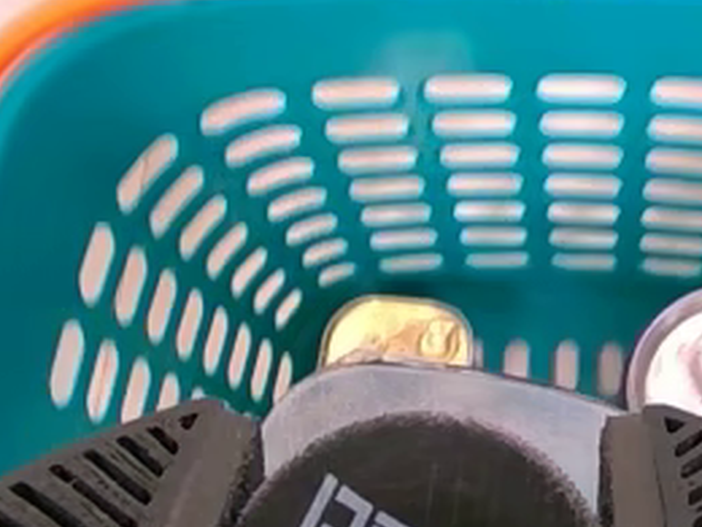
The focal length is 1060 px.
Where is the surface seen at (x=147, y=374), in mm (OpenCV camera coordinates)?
(-62, 35, 337)

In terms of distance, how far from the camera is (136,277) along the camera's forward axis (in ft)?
1.090

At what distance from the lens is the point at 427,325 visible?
0.393 metres

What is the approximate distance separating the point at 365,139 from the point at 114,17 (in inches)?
3.56

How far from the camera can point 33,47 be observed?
0.952 feet

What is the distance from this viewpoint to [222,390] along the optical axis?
1.252ft

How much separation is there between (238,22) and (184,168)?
5.8 cm

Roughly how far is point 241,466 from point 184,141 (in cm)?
23.4

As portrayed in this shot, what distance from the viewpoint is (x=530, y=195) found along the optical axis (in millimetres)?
372

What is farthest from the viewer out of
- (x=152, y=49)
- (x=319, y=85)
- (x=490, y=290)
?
(x=490, y=290)

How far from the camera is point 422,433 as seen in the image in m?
0.105

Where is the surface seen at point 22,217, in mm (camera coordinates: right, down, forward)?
(-82, -11, 282)

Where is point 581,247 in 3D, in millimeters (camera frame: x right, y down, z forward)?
(88, -6, 396)

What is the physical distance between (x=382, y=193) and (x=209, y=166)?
6.4cm

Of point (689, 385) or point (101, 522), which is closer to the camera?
point (101, 522)

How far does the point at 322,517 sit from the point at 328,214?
0.957ft

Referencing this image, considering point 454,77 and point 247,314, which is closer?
point 454,77

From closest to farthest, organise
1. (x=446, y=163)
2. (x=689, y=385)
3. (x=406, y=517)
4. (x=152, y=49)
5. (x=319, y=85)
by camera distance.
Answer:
(x=406, y=517) < (x=689, y=385) < (x=152, y=49) < (x=319, y=85) < (x=446, y=163)

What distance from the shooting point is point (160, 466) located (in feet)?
0.366

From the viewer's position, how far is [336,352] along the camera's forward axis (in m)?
0.396

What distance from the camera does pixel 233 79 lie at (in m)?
0.323

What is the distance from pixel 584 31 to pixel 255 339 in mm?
177

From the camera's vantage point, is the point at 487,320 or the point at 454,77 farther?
the point at 487,320
